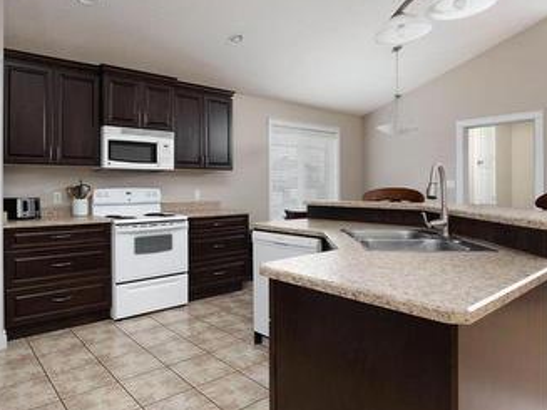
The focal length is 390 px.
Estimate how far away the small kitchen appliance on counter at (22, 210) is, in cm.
318.6
